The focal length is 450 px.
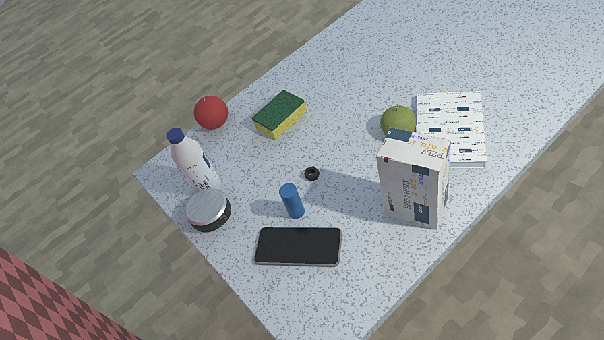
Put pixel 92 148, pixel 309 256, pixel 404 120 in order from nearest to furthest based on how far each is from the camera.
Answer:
pixel 309 256
pixel 404 120
pixel 92 148

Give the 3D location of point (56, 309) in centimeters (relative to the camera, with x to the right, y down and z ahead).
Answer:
(-49.9, 28.4, 92.1)

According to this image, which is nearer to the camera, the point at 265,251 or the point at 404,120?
the point at 265,251

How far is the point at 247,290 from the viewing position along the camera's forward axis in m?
0.778

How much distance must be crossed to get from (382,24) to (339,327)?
0.769 m

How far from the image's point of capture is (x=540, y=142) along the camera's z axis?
2.729ft

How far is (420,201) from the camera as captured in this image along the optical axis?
0.724 m

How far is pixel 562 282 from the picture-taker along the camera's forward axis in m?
1.411

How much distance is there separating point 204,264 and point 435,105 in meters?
1.151

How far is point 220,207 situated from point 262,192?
9.1cm

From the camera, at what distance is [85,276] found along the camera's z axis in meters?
1.821

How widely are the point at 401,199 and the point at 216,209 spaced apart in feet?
1.132

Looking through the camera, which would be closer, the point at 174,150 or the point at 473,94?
the point at 174,150

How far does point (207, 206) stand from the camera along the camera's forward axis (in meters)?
0.865

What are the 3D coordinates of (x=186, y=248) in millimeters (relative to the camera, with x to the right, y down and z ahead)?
(-459, 312, 1798)

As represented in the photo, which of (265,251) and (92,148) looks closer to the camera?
(265,251)

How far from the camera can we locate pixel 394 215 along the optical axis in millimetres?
797

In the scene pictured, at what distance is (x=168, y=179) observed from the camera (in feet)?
3.215

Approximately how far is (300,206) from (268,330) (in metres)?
0.222

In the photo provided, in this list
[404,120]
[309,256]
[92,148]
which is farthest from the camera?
[92,148]

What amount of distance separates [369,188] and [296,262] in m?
0.198

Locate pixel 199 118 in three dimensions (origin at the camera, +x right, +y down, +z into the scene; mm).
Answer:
(-227, -114, 1001)

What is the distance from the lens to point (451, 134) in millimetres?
861
